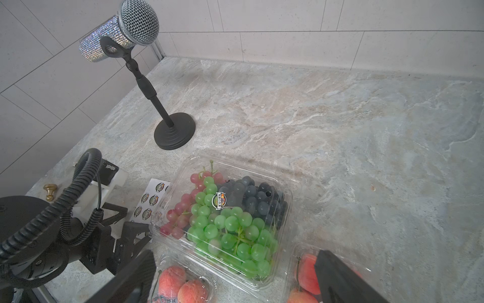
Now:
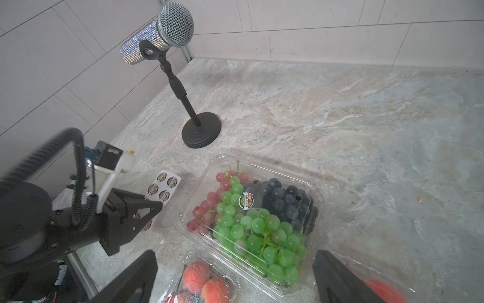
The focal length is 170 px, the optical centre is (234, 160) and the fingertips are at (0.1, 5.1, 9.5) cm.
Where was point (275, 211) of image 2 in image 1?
[248, 208]
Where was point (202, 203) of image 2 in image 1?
[176, 206]
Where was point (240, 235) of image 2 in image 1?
[213, 234]
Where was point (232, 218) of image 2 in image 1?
[206, 218]
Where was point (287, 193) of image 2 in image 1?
[259, 190]
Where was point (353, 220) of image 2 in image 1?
[319, 211]
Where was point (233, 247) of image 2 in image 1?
[207, 247]
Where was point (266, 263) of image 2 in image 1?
[239, 260]
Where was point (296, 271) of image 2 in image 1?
[268, 264]
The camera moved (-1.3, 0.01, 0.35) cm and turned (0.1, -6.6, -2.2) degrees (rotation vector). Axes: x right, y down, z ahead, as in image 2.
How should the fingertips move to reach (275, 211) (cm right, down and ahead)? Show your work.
Match in image 1: (248, 208)
Lens distortion: small
Corrected for the turn = (248, 208) rotated by (-0.1, 6.6, 2.2) degrees = (266, 210)
Parallax in x = 266 - 275 = -9 px, too small to triangulate
Estimated depth ≈ 25.5 cm
Right of the camera ≈ 6.1 cm
Down from the camera ≈ 7.1 cm
Offset = (right, down, depth) - fingertips = (6.1, 7.1, 25.5) - (0.1, 5.1, 9.5) = (6.0, 2.0, 16.0) cm
Is that point where the fingertips would close? no
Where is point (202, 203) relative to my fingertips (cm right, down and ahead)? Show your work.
Match in image 1: (176, 206)
Lens distortion: small
Corrected for the turn = (176, 206) rotated by (-0.1, 6.6, 2.2) degrees = (195, 203)
Parallax in x = 195 - 202 = -7 px, too small to triangulate
Estimated depth ≈ 30.6 cm
Right of the camera ≈ -5.8 cm
Down from the camera ≈ 7.2 cm
Offset = (right, down, depth) - fingertips = (-5.8, 7.2, 30.6) - (0.1, 5.1, 9.5) = (-5.9, 2.1, 21.1) cm
Is that point where the fingertips would close? no
